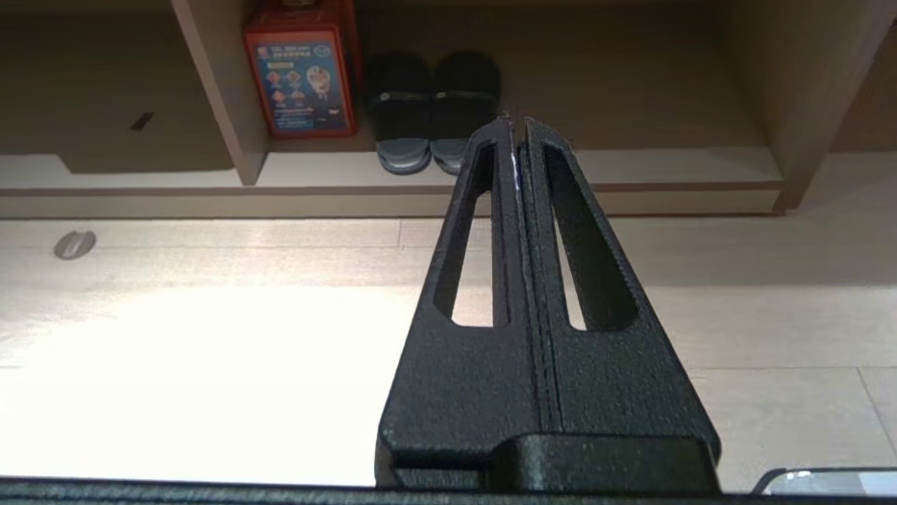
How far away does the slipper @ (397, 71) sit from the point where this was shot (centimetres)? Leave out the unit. 105.8
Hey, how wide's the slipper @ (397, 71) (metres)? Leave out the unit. 0.095
